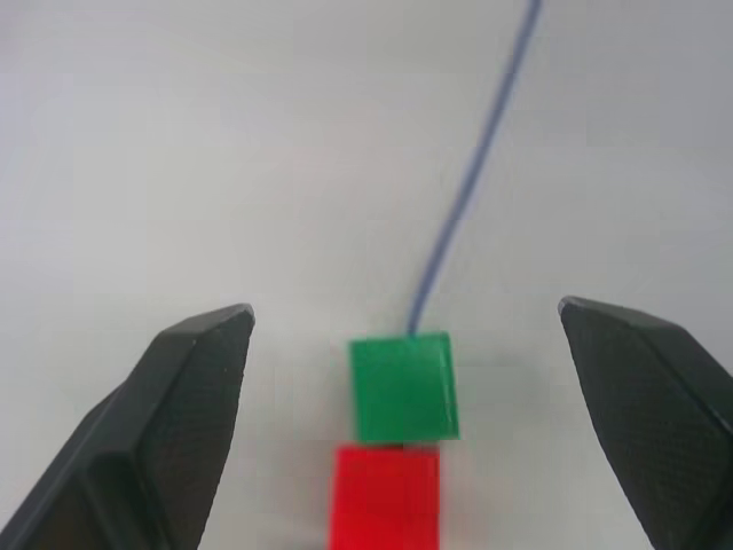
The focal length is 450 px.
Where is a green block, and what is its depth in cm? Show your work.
Position in the image: (403, 375)
Opposite edges: (354, 394), (453, 386)
Size in pixels = √((453 - 354)² + (394 - 386)²) = 99 px
True size ≈ 2.6 cm
Depth = focal length · true size / size in pixels = 450 · 2.6 / 99 = 11.8 cm
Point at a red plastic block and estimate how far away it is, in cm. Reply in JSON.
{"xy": [387, 487], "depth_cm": 10.7}
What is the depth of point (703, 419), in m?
0.059
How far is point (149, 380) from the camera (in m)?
0.064
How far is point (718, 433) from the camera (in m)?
0.057
